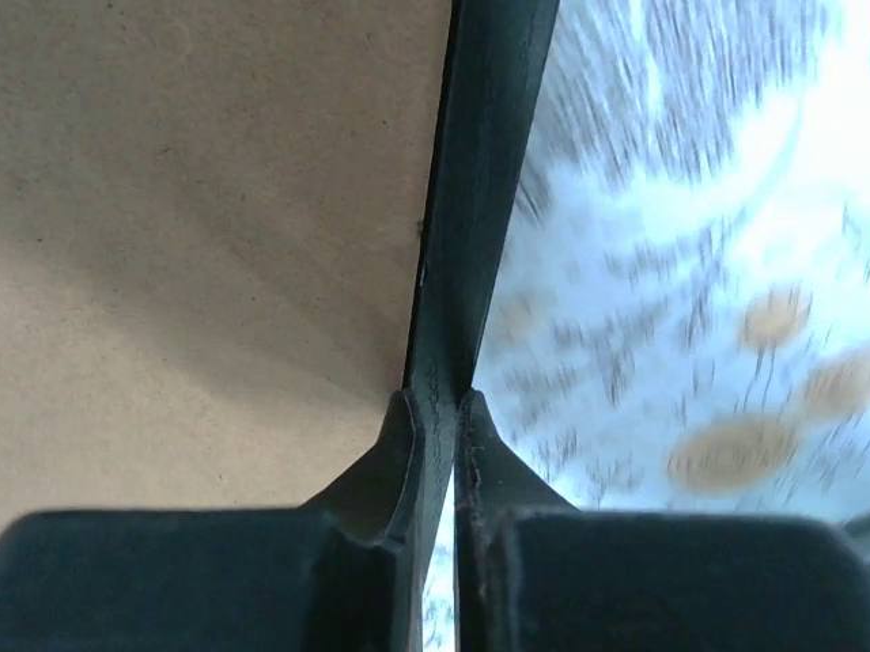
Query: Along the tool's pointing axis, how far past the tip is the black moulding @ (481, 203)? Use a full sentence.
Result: Depth-wise, along the approach, the black moulding @ (481, 203) lies in front of the fingers by 1.9 cm.
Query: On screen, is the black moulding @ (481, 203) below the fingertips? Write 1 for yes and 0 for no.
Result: 0.
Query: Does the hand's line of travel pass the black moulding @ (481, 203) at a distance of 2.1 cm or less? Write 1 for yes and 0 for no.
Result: 0
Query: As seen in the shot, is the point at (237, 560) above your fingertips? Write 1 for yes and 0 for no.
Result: 0.
